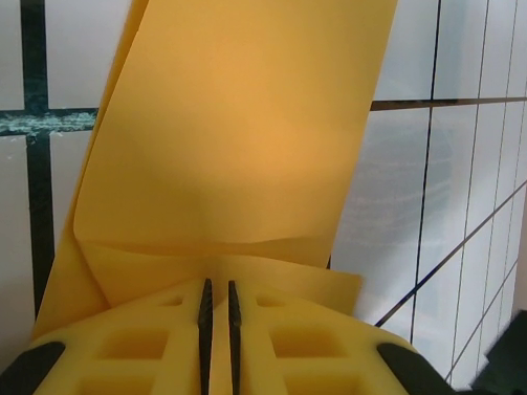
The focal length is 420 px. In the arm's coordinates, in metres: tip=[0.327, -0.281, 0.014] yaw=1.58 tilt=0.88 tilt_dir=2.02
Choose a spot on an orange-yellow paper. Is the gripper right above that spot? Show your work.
Orange-yellow paper: pixel (219, 166)
Spot straight below the gripper: (204, 290)
Offset right in the image ≈ 0.007 m
Offset up in the image ≈ 0.029 m
Image right, in the arm's axes = (cos(yaw), sin(yaw)) = (cos(1.58), sin(1.58)) = (-0.009, 1.000)
Image up, in the arm's axes = (-sin(yaw), cos(yaw)) = (-1.000, -0.009)
Move = offset right × image right + offset up × image up = 0.007 × (-0.009, 1.000) + 0.029 × (-1.000, -0.009) = (-0.029, 0.007) m
Target = tip + move = (0.327, -0.281) + (-0.029, 0.007) = (0.298, -0.274) m
Length of the move = √((-0.029)² + 0.007²) = 0.030 m
Lined up (within 0.02 m)? 0.030 ≥ 0.02, so no
